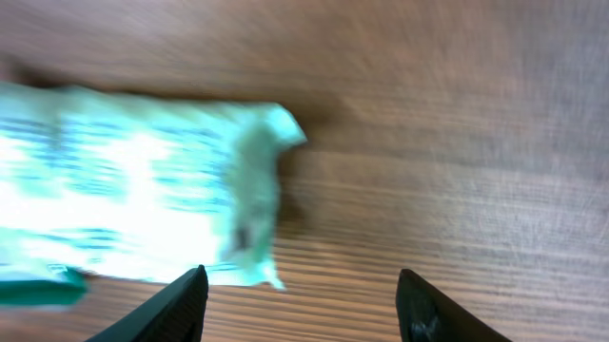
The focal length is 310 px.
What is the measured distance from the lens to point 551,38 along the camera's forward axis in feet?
0.276

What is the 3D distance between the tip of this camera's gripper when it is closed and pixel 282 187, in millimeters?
40

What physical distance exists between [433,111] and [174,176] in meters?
0.083

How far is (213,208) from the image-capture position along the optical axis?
0.306ft

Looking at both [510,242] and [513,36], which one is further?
[510,242]

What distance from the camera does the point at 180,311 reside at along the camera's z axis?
0.075m

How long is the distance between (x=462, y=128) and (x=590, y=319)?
4.96 inches

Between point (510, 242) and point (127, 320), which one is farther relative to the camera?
point (510, 242)

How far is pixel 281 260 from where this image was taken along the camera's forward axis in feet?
0.483

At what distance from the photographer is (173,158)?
0.288 ft

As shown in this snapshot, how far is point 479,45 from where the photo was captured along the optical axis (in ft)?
0.286

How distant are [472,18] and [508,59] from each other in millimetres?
17

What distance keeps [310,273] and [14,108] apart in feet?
0.414

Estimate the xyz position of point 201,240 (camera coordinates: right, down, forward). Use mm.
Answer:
(-32, 23, 99)

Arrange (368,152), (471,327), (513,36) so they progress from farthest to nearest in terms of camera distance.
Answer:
(368,152)
(513,36)
(471,327)

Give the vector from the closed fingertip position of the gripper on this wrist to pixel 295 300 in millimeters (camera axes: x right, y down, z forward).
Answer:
(-3, 34, 68)

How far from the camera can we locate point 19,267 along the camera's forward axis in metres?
0.156

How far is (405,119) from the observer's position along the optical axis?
102 mm

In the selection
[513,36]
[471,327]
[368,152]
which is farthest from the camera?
[368,152]

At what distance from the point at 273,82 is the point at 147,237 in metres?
0.067

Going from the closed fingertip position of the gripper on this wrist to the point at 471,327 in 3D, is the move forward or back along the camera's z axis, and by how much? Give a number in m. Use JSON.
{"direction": "back", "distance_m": 0.034}

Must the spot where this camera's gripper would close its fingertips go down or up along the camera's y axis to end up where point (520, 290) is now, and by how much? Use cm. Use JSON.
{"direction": "down", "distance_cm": 2.0}

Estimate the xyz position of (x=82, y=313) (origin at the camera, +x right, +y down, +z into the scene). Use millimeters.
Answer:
(-143, 93, 200)

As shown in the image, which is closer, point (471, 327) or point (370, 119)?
point (471, 327)

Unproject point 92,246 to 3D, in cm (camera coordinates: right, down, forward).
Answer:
(-7.4, 2.7, 10.9)

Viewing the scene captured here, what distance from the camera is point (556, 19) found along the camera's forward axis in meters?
0.082

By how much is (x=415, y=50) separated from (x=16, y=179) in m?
0.127
